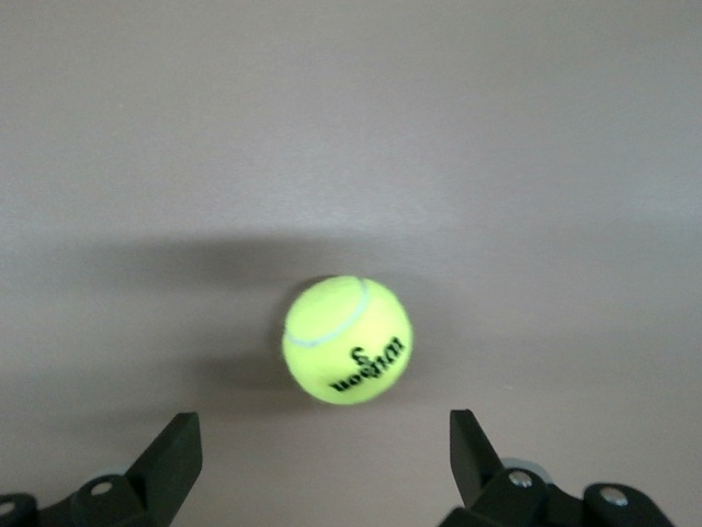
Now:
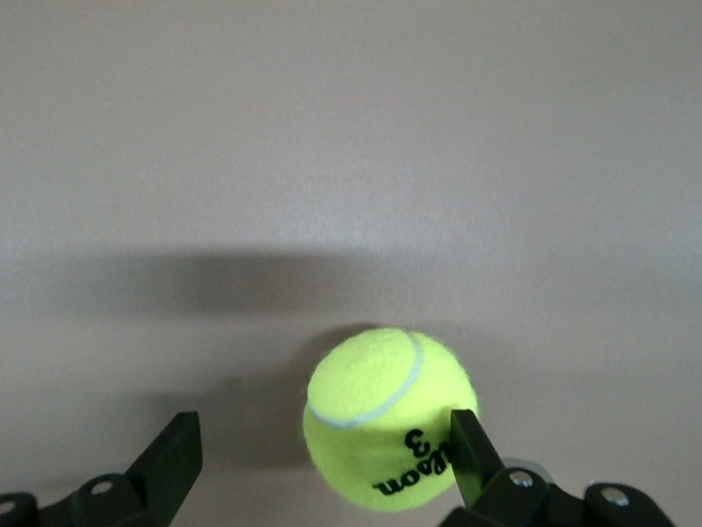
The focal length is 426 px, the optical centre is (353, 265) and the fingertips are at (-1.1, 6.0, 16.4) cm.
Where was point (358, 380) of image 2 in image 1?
[319, 314]
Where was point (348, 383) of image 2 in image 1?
[312, 316]
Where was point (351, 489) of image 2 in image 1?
[316, 387]
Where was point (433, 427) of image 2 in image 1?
[373, 347]
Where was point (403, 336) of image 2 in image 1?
[355, 282]
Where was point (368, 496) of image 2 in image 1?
[327, 393]
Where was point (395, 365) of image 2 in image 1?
[347, 302]
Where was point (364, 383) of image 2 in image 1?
[324, 316]
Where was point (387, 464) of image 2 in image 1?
[339, 371]
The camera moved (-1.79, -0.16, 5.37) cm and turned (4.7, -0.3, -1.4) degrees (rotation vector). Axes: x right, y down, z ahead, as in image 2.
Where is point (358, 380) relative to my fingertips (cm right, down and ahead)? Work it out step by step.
Same point in image 1: (319, 314)
Lens distortion: small
With the camera's turn undone = (319, 314) rotated by (-4.7, 0.3, 1.4) degrees = (319, 349)
Shift in x = 319 - 358 = -39 px
Pixels from centre = 319 - 353 = -34 px
Depth = (focal length · move right - pixels from centre · move ahead) / shift = (426 · (-1.79) - (-34) · 5.37) / (-39) = (-762.54 - (-182.58)) / (-39) = -579.96 / (-39) = 14.9 cm
Right of the camera = (x - centre x) · depth / focal length = (358 - 353) · 14.9 / 426 = 0.2 cm
Down from the camera = (y - centre y) · depth / focal length = (380 - 265) · 14.9 / 426 = 4.0 cm
Offset = (right, down, depth) - fingertips = (0.2, 4.0, 14.9) - (-1.1, 6.0, 16.4) = (1.3, -2.0, -1.5) cm
Between the fingers? no
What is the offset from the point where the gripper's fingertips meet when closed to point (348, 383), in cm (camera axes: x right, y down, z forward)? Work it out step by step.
Same point in image 1: (312, 316)
Lens distortion: small
With the camera's turn undone = (312, 316) rotated by (-4.7, 0.3, 1.4) degrees = (312, 351)
Shift in x = 312 - 348 = -36 px
Pixels from centre = 312 - 353 = -41 px
Depth = (focal length · move right - pixels from centre · move ahead) / shift = (426 · (-1.79) - (-41) · 5.37) / (-36) = (-762.54 - (-220.17)) / (-36) = -542.37 / (-36) = 15.1 cm
Right of the camera = (x - centre x) · depth / focal length = (348 - 353) · 15.1 / 426 = -0.2 cm
Down from the camera = (y - centre y) · depth / focal length = (383 - 265) · 15.1 / 426 = 4.2 cm
Offset = (right, down, depth) - fingertips = (-0.2, 4.2, 15.1) - (-1.1, 6.0, 16.4) = (0.9, -1.8, -1.3) cm
Between the fingers? no
